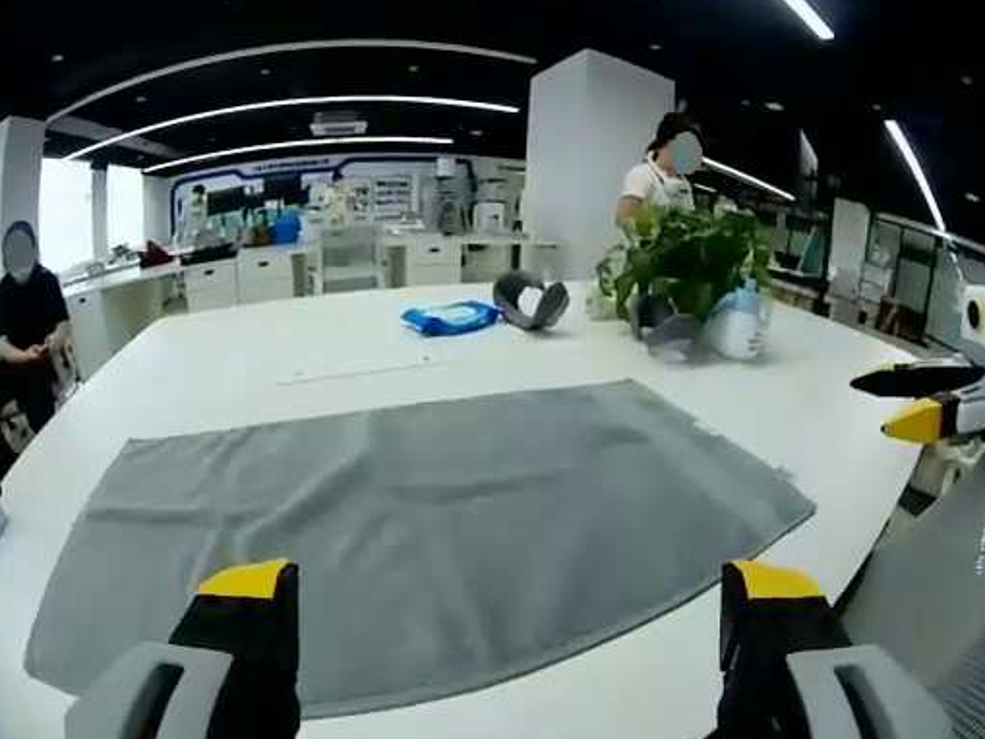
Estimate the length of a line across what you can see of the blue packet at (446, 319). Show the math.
Actual span ≈ 18.8 cm
Endpoints: (408, 324), (500, 312)
Span in the image = sqrt((500 - 408)^2 + (324 - 312)^2) = 93 px
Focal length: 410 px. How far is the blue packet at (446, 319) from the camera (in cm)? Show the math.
Distance from the camera = focal length * actual span / span in the image = 410 * 18.8 / 93 = 82.9 cm
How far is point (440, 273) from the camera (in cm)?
280.1
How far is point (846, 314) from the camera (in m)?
2.407
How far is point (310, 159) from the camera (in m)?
4.864
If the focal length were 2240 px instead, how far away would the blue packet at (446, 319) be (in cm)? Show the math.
Distance from the camera = focal length * actual span / span in the image = 2240 * 18.8 / 93 = 452.8 cm
